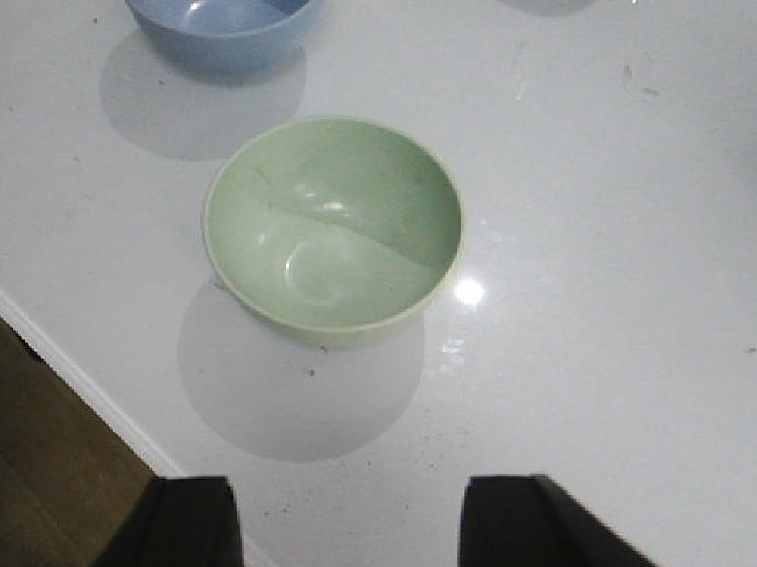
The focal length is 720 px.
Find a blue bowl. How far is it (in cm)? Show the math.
Location: (205, 36)
Endpoints: (149, 36), (302, 36)
Span in pixels = 302 − 149 = 153 px
Real span ≈ 9.5 cm
Distance from the camera = focal length × real span ÷ span in pixels = 720 × 9.5 ÷ 153 = 44.7 cm
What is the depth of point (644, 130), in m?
0.482
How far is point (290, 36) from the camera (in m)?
0.453
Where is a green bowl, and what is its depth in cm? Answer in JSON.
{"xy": [332, 217], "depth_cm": 41.8}
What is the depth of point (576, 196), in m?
0.454
